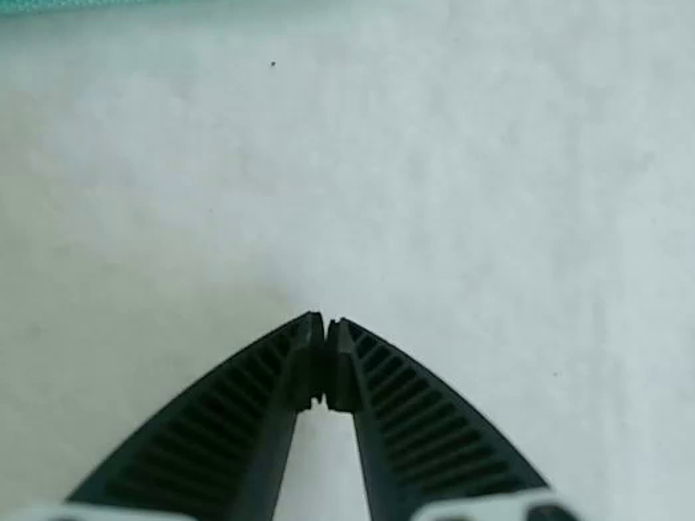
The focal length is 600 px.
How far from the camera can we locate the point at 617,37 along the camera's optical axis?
0.151 m

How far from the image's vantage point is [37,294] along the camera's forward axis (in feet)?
0.441

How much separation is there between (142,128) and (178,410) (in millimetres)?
70

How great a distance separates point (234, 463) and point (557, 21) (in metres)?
0.129

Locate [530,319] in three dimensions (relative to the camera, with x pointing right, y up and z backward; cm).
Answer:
(4.4, -1.4, -14.2)

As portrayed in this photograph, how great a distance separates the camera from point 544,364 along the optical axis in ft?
0.466

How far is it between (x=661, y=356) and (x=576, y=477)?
1.40 inches

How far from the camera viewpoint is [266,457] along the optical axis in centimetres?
9.6

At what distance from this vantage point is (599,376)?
0.466 feet

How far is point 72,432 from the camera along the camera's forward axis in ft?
0.435

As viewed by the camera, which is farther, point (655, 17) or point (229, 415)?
point (655, 17)

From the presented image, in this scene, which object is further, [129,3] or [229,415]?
[129,3]

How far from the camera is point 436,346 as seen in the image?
140mm

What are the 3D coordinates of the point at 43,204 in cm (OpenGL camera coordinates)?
(-6.8, 1.3, -13.6)

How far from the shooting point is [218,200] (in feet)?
0.457

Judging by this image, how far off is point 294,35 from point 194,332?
7.4cm

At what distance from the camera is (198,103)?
141 mm

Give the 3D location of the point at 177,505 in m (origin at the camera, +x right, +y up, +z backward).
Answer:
(-0.023, -0.034, -0.083)

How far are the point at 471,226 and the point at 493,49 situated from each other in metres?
0.045

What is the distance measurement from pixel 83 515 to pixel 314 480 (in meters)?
0.067
